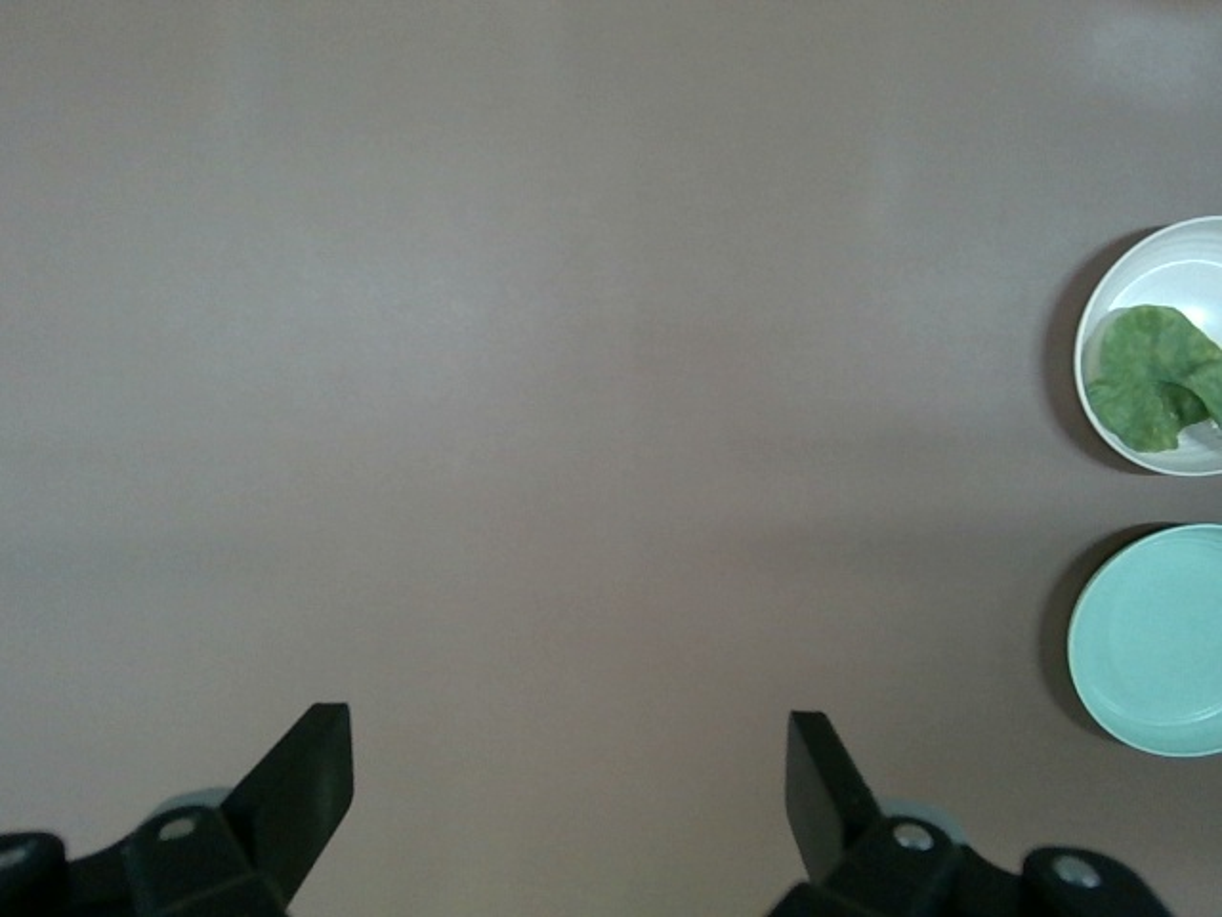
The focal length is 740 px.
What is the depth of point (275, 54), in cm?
58.1
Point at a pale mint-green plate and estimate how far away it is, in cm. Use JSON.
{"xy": [1148, 616], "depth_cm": 61.3}
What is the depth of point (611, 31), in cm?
57.2
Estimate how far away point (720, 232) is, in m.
0.591
